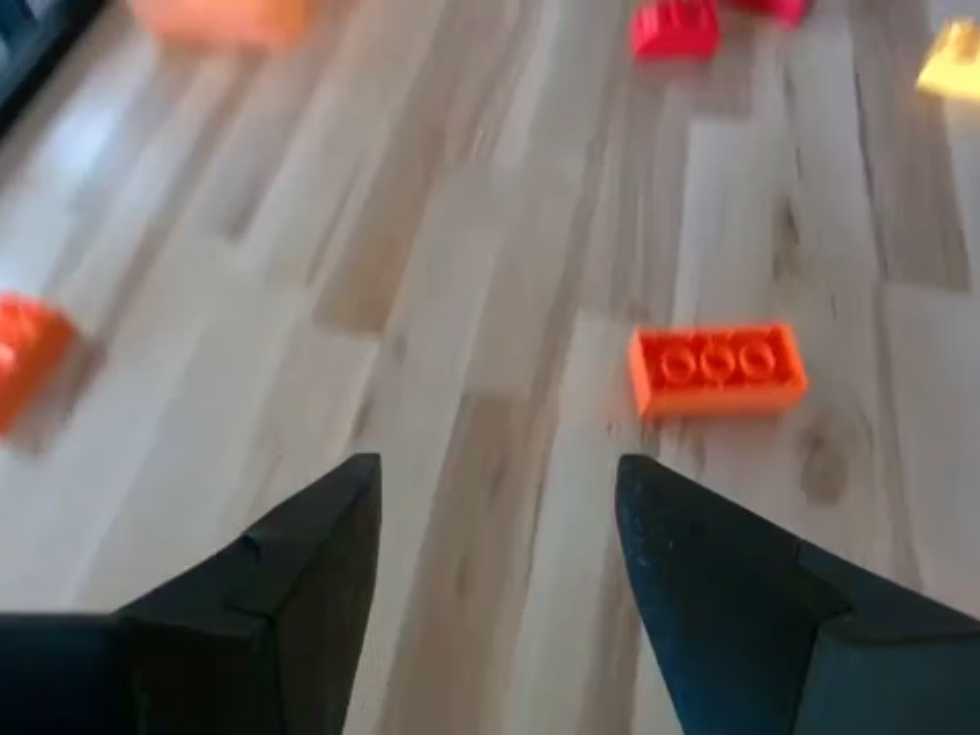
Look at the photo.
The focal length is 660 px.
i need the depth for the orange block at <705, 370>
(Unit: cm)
26.8 cm
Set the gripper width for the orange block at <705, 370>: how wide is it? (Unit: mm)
35 mm
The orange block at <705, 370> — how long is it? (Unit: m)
0.068 m
